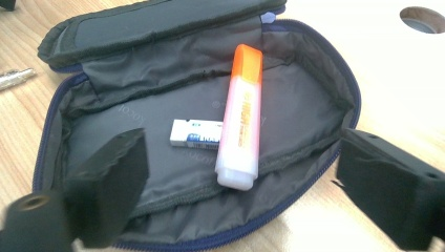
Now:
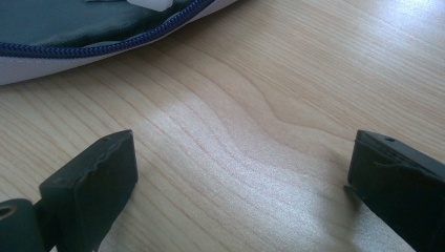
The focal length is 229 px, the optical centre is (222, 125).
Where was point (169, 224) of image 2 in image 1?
out of view
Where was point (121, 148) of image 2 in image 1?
on the gripper
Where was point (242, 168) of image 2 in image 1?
out of view
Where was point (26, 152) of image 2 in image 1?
out of view
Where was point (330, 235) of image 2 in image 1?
out of view
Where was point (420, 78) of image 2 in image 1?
out of view
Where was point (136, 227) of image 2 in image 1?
out of view
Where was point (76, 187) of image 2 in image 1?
on the gripper
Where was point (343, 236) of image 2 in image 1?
out of view
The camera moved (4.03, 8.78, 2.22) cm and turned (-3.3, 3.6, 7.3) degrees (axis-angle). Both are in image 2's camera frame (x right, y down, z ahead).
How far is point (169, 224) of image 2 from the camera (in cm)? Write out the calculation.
In image 1: out of view, so can't triangulate
Depth by eye ~ 8.9 cm
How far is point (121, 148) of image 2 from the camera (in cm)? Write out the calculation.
In image 1: it moves with the camera, so can't triangulate
Depth by eye ~ 7.1 cm
